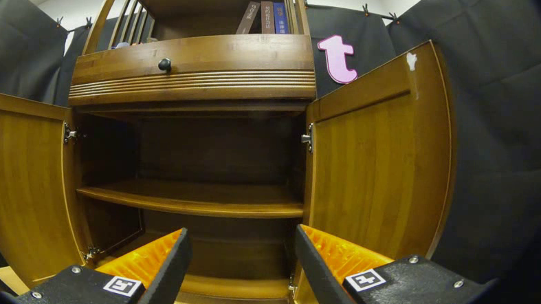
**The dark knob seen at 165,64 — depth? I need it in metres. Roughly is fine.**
Roughly 0.35 m from the viewpoint.

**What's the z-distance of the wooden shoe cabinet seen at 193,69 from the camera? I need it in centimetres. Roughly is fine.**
The camera is 37 cm from the wooden shoe cabinet seen at 193,69.

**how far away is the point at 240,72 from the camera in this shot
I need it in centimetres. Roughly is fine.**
Looks like 37 cm.

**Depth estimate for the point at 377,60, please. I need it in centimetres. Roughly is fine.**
Roughly 97 cm from the viewpoint.

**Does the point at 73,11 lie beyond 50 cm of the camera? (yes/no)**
Yes.

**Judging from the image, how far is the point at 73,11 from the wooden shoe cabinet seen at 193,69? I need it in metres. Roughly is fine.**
About 2.06 m, straight-line.

